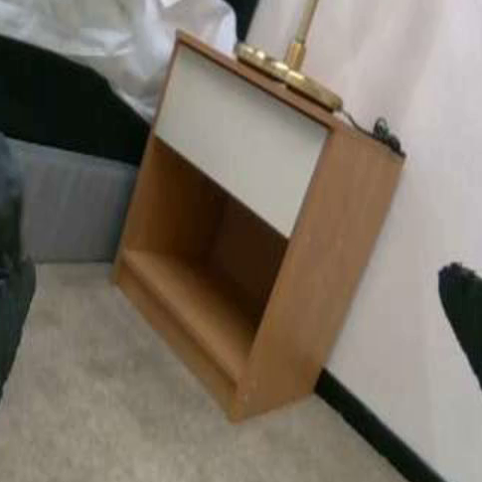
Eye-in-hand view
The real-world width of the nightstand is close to 0.51 m.
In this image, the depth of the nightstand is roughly 1.23 m.
